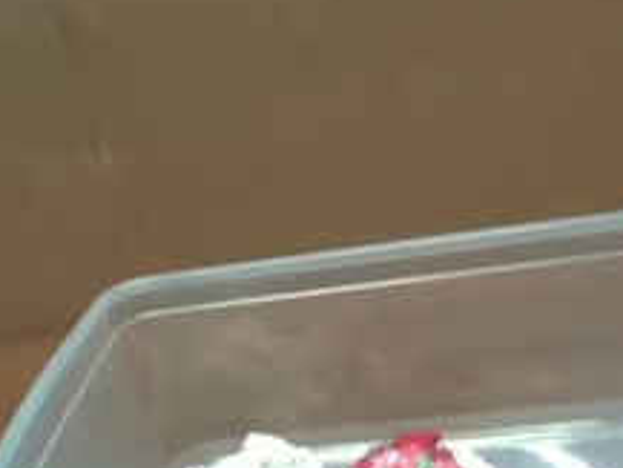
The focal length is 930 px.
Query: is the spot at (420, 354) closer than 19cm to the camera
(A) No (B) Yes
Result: (A)
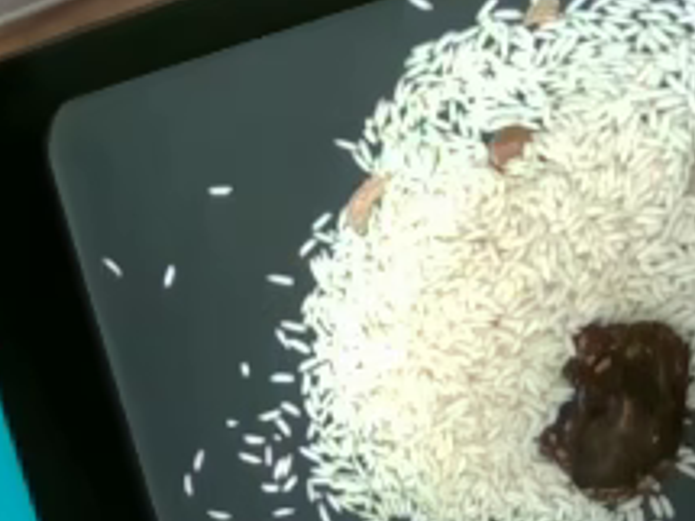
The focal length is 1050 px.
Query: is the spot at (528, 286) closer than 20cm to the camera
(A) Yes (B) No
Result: (B)
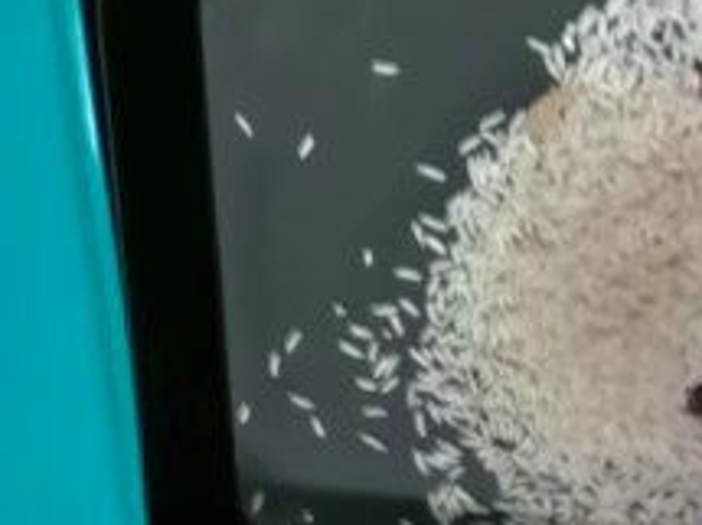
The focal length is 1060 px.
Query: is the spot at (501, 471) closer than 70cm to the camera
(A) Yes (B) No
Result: (A)
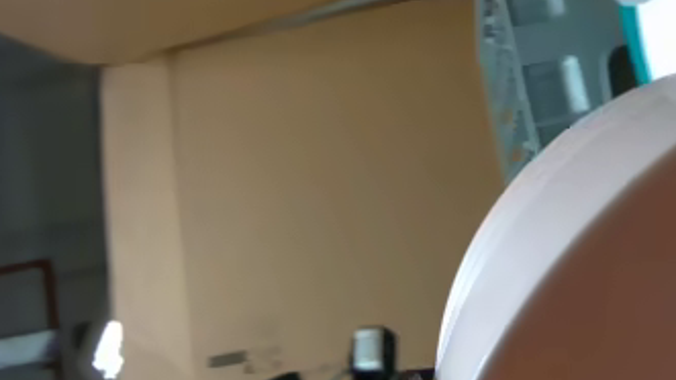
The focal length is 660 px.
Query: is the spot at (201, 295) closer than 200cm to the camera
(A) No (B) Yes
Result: (B)
